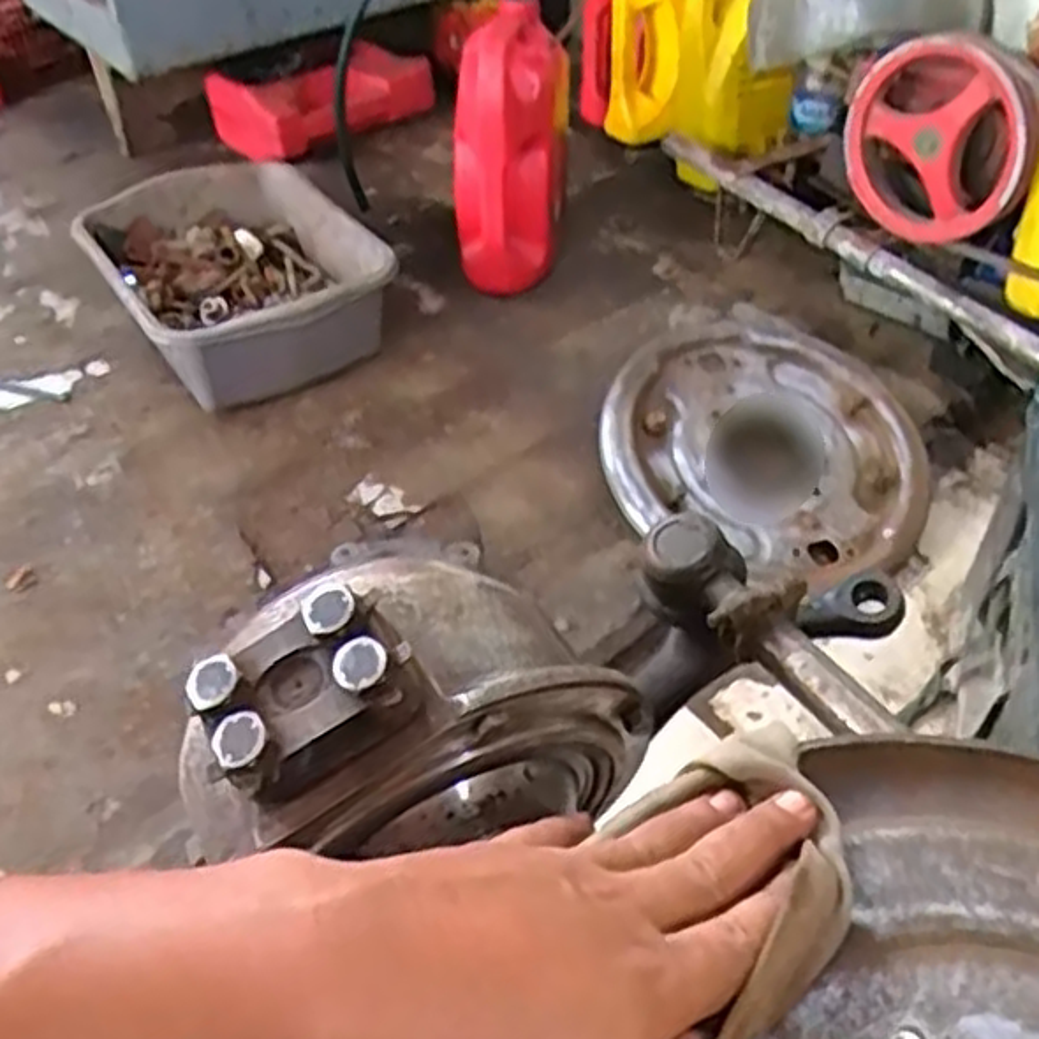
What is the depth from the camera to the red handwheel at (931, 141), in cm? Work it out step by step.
Edges: (940, 33), (940, 245)
Actual size across the line of sight ≈ 19.7 cm
Apparent size = 245 − 33 = 212 px
Focal length ≈ 1070 px
Depth = focal length × actual size ÷ apparent size = 1070 × 19.7 ÷ 212 = 99.4 cm
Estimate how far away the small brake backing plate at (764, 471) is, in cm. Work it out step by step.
Edges: (598, 452), (926, 452)
Actual size across the line of sight ≈ 30.3 cm
Apparent size = 926 − 598 = 328 px
Depth = focal length × actual size ÷ apparent size = 1070 × 30.3 ÷ 328 = 98.8 cm
